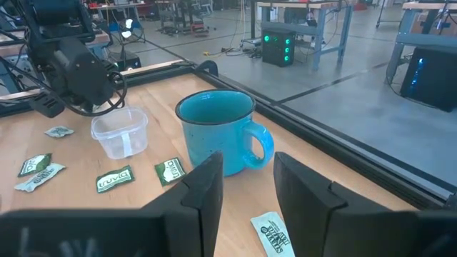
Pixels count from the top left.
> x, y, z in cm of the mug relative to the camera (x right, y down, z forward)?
[-1.3, 0.6, 29.5]
